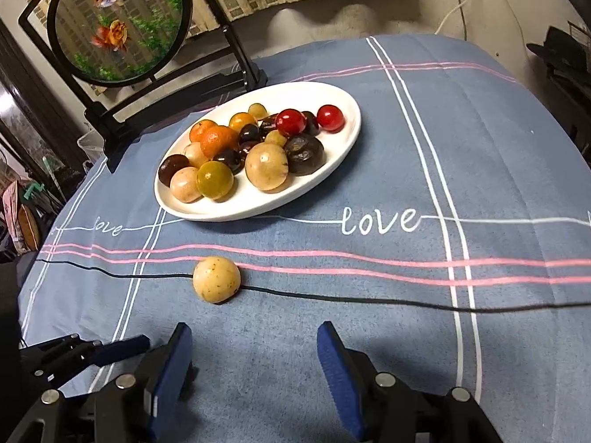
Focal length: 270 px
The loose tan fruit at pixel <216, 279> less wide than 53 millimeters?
Yes
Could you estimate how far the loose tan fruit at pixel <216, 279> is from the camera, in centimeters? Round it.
20 centimeters
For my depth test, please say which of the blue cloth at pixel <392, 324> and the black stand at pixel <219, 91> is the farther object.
The black stand
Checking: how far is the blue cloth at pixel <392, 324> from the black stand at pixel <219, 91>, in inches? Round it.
18 inches
